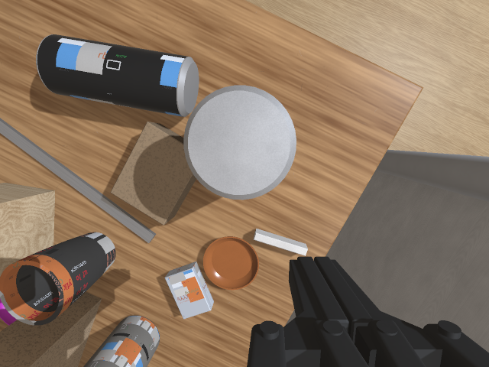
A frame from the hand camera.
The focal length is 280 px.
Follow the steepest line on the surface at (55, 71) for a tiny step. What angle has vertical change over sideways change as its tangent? 19°
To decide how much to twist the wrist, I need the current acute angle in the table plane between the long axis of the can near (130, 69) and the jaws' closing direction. 10°
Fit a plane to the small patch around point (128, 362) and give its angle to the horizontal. 90°
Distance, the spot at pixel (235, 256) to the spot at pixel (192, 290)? 58 millimetres
